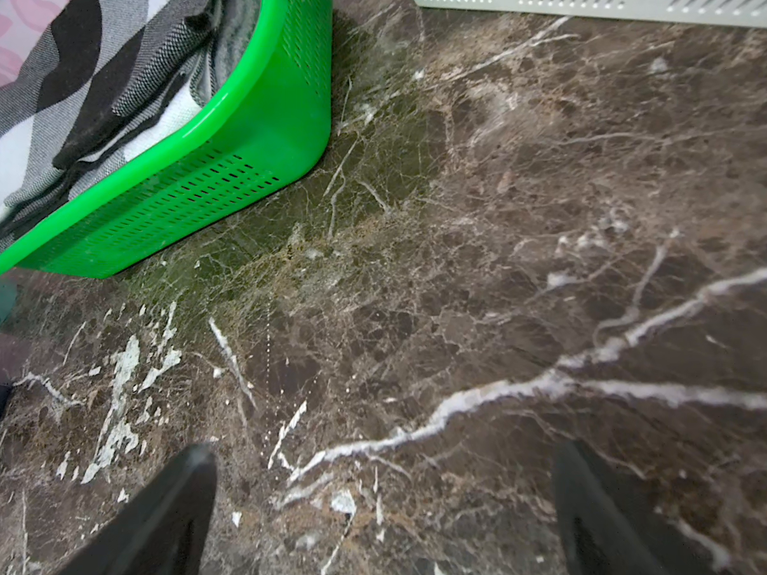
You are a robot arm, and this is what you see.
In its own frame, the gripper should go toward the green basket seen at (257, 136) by 0.074 m to the left and 0.018 m up.
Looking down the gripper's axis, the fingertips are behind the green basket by 0.190 m.
